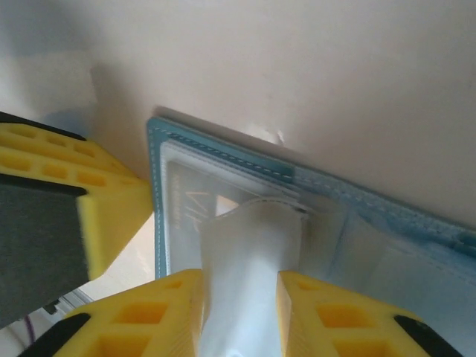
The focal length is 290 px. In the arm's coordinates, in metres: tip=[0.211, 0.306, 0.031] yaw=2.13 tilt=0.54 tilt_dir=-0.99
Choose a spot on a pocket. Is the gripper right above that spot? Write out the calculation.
Pocket: at (253, 230)
Where the gripper would land: (260, 257)
Offset right in the image ≈ -0.003 m
Offset up in the image ≈ 0.010 m
Image right, in the arm's axes = (cos(yaw), sin(yaw)) = (cos(2.13), sin(2.13)) = (-0.531, 0.848)
Image up, in the arm's axes = (-sin(yaw), cos(yaw)) = (-0.848, -0.531)
Move = offset right × image right + offset up × image up = -0.003 × (-0.531, 0.848) + 0.010 × (-0.848, -0.531) = (-0.007, -0.008) m
Target = tip + move = (0.211, 0.306) + (-0.007, -0.008) = (0.204, 0.298) m
Length of the move = √((-0.007)² + (-0.008)²) = 0.011 m
Lined up (within 0.02 m)? 0.011 < 0.02, so yes
